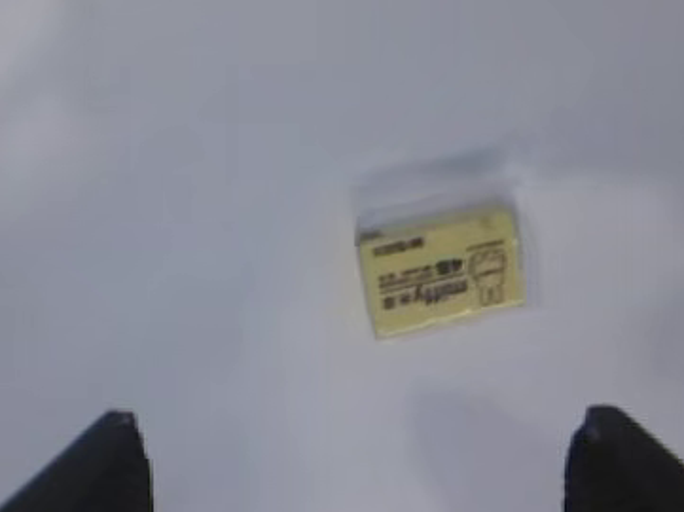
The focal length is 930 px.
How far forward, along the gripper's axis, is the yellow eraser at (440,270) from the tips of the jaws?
Roughly 0.069 m.
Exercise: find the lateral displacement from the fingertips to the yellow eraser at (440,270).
0.019 m to the right.
